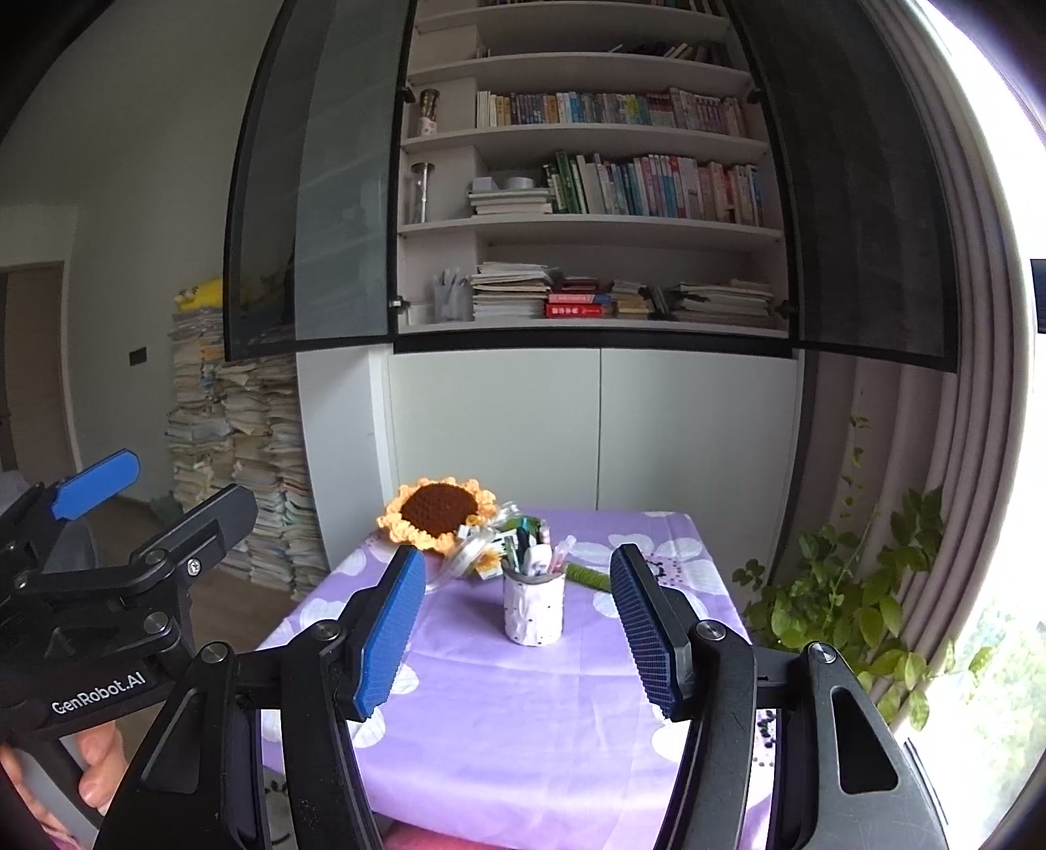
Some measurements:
A guess about which side of the cup the plant is on turned out correct. Which side was guessed, right or left?
1) left
2) right

2

Of the crocheted sunflower and the cup, is the crocheted sunflower the one that isn't nearer the camera?
1) yes
2) no

1

To stretch a string straight from the camera to one object, which needs the longer string, the cup or the crocheted sunflower?
1) the cup
2) the crocheted sunflower

2

If the photo were cut vertically halfway between the cup and the plant, would the cup be on the right or left piece?
1) right
2) left

2

